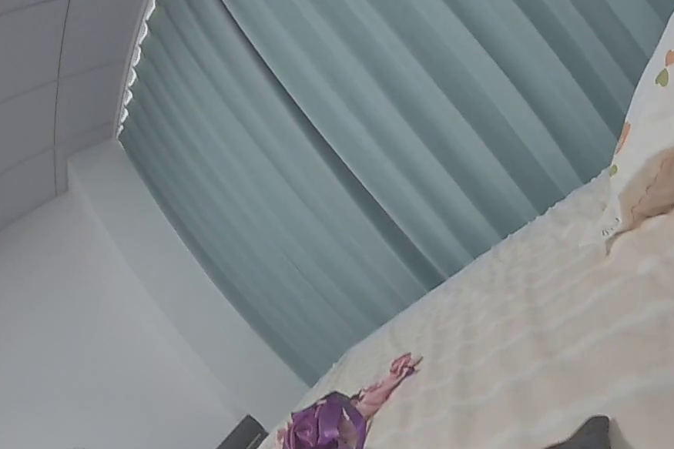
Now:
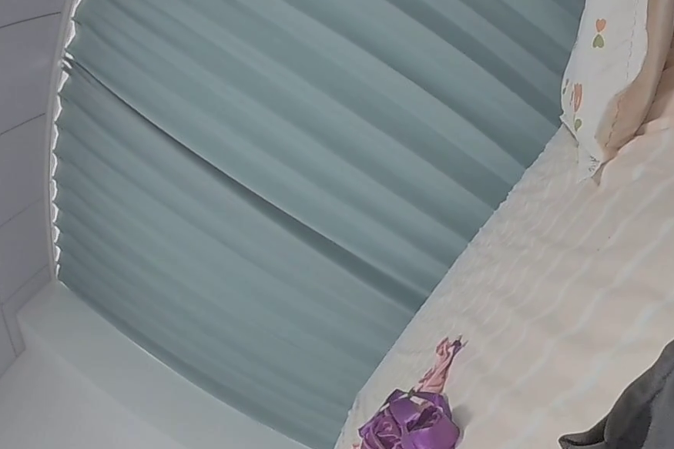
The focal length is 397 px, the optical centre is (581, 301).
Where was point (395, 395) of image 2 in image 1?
[333, 396]
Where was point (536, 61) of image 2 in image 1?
[624, 78]
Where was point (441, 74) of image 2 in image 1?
[526, 64]
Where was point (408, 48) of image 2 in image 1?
[500, 28]
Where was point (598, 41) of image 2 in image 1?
[663, 78]
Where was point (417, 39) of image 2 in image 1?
[511, 21]
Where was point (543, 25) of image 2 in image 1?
[642, 40]
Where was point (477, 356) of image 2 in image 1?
[411, 399]
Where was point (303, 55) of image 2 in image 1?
[396, 5]
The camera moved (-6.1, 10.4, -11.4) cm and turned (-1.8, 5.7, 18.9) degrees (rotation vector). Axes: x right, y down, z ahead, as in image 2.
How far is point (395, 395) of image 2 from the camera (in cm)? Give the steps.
In image 1: (333, 396)
Lens distortion: too large to triangulate
Depth ≈ 65.8 cm
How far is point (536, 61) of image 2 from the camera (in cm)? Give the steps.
In image 1: (624, 78)
Lens distortion: too large to triangulate
Depth ≈ 136.2 cm
